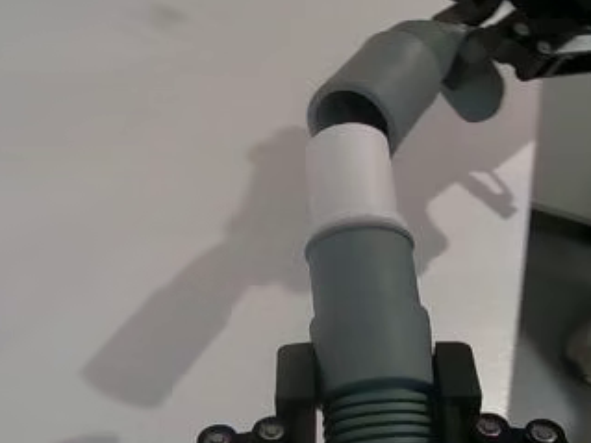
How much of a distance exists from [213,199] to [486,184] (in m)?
0.14

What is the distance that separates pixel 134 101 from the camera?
34.7cm

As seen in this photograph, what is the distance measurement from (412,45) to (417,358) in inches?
4.31

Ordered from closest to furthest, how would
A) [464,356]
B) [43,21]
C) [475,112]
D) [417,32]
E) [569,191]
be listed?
[464,356] → [417,32] → [475,112] → [43,21] → [569,191]

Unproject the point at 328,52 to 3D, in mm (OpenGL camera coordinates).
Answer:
(18, 88, -395)

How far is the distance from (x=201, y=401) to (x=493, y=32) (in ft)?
0.56

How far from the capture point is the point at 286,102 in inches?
14.51

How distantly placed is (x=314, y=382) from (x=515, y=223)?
230 mm

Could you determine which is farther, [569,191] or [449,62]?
[569,191]

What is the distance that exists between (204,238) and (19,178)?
0.08 meters

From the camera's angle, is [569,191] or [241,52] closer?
[241,52]

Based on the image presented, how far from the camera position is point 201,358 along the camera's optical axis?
289 millimetres

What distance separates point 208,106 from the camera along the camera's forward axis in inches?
13.99

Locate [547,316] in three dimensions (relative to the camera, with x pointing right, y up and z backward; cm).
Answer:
(49.0, -18.3, -137.8)

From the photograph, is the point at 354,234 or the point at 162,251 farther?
the point at 162,251

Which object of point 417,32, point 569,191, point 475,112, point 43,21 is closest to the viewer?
point 417,32

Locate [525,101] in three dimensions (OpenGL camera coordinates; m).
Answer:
(0.130, 0.068, -0.411)

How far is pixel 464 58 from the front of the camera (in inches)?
10.15

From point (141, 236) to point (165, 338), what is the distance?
0.155 ft

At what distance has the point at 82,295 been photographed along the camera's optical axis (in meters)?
0.30

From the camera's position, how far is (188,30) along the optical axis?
37.8 cm

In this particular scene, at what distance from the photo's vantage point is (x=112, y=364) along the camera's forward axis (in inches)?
11.14

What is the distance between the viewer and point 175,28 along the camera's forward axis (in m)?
0.38
